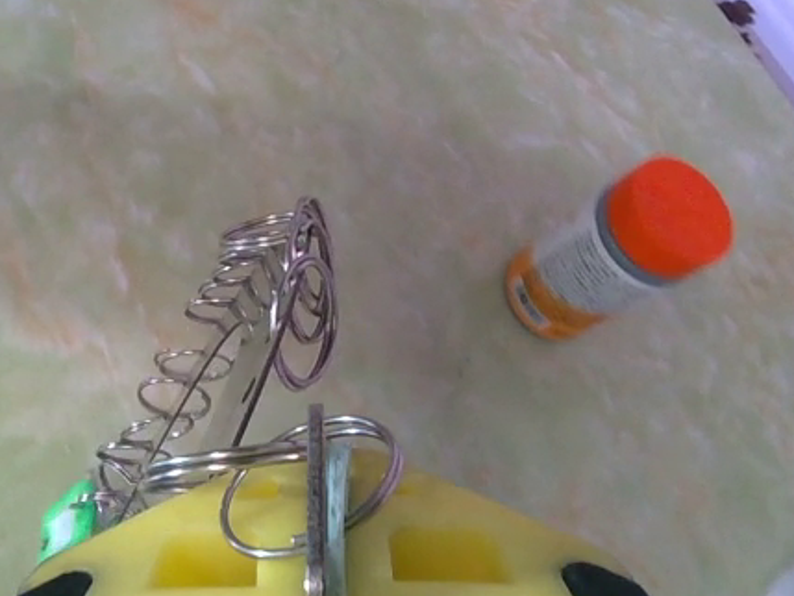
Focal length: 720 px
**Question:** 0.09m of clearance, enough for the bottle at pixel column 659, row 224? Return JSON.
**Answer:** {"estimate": true}

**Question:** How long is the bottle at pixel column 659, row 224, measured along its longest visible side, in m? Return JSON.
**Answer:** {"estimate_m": 0.11}

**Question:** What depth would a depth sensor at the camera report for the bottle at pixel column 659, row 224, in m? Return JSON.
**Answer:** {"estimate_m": 0.30}

